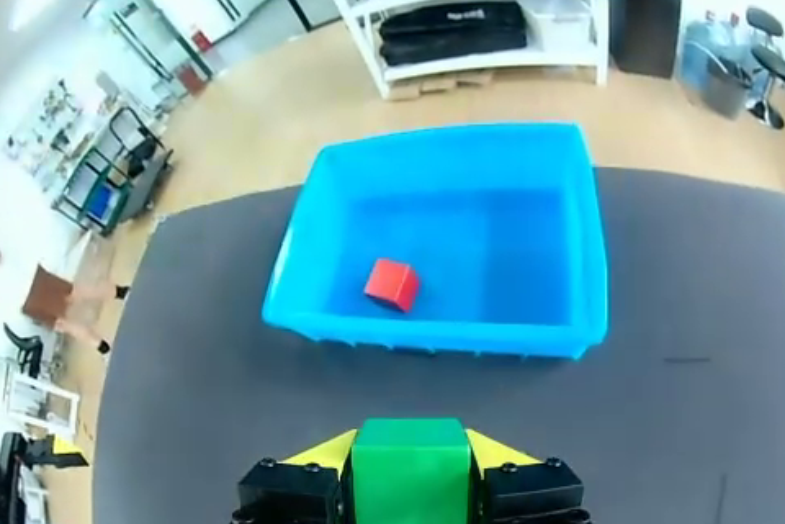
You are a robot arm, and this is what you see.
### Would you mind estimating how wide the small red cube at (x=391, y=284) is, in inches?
Approximately 1.5 in

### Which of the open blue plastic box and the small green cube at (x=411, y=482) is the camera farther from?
The open blue plastic box

